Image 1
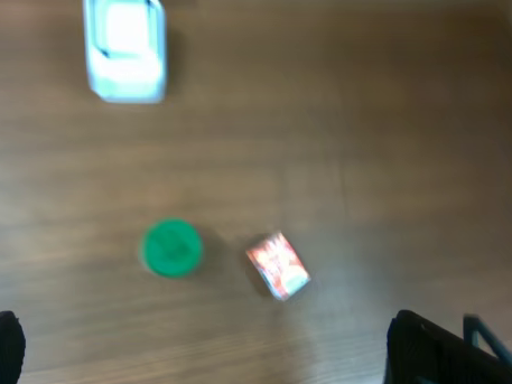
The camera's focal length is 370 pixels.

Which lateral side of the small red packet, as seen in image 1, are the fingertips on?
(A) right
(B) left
(B) left
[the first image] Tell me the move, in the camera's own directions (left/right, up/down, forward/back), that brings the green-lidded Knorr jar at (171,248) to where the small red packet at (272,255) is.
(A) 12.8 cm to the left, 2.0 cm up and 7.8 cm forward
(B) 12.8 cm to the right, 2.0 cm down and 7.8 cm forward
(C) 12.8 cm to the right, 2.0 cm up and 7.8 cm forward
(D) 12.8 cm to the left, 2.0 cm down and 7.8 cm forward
(B) 12.8 cm to the right, 2.0 cm down and 7.8 cm forward
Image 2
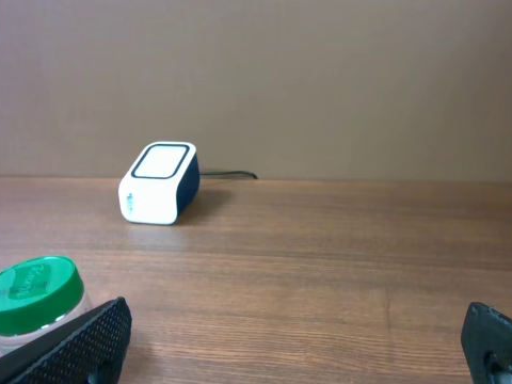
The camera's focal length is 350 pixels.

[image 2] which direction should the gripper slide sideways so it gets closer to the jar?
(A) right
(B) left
(B) left
